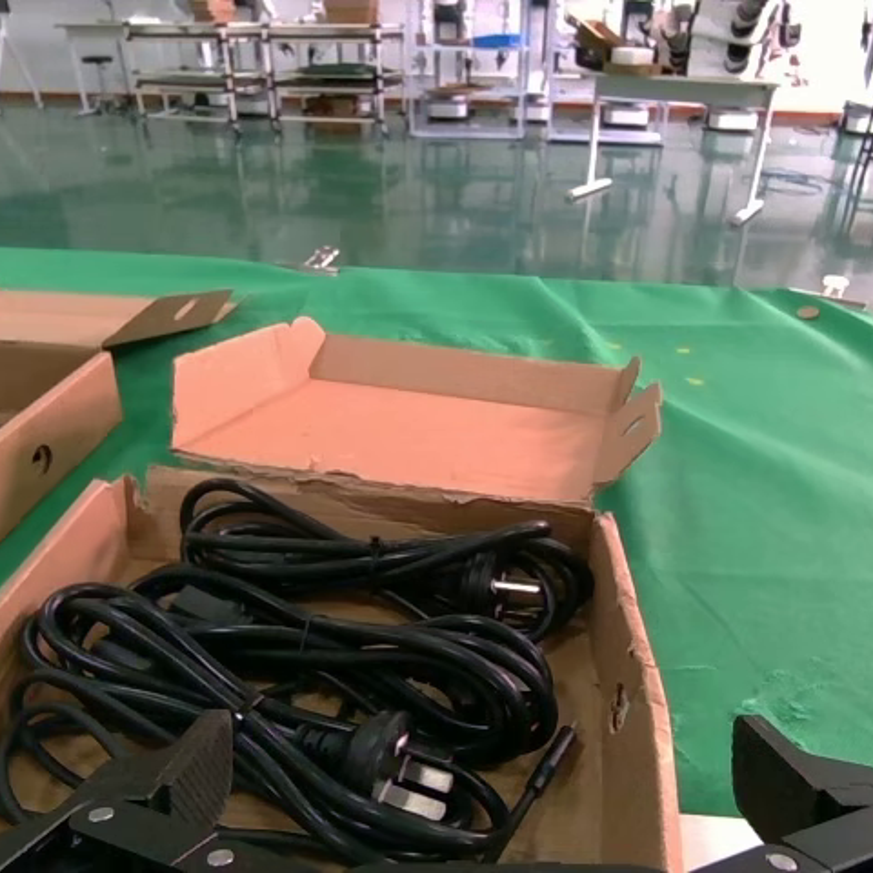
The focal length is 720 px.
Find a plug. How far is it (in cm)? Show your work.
Location: (373, 762)
Opposite edges: (303, 726), (454, 779)
Apparent span = √((454 − 303)² + (779 − 726)²) = 160 px
Actual span ≈ 5.6 cm
Depth = focal length × actual span ÷ apparent span = 720 × 5.6 ÷ 160 = 25.2 cm
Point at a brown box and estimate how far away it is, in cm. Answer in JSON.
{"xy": [10, 362], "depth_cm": 47.2}
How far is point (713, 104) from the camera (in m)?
2.833
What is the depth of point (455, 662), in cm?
26.3
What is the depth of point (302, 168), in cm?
406.7
